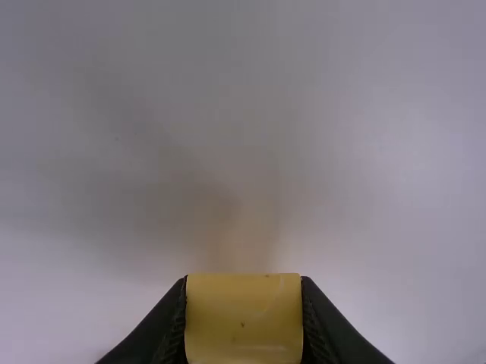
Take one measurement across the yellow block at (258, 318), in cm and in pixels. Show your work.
Real span ≈ 3.0 cm
Edge pixels: (186, 318), (301, 318)
Span in the image = 301 - 186 = 115 px
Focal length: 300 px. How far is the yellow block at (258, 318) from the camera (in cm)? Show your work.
Distance = focal length × real span / span in the image = 300 × 3.0 / 115 = 7.8 cm
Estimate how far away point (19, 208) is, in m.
0.09
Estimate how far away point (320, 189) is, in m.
0.10
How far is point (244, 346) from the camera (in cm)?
7.7
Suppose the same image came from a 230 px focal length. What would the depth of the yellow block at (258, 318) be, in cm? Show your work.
Distance = focal length × real span / span in the image = 230 × 3.0 / 115 = 6.0 cm
